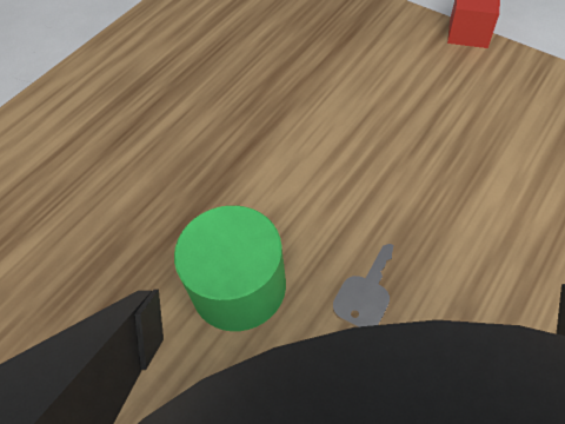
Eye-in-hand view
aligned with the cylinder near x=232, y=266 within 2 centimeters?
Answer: No
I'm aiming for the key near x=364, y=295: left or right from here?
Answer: For the key near x=364, y=295, it's right.
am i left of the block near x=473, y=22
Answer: Yes
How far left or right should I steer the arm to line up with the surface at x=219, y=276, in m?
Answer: Roughly 0.053 meters to the left for the surface at x=219, y=276.
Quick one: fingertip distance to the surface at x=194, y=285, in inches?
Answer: roughly 4.1 inches
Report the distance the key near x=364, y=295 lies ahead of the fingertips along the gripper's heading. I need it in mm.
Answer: Estimated 111 millimeters.
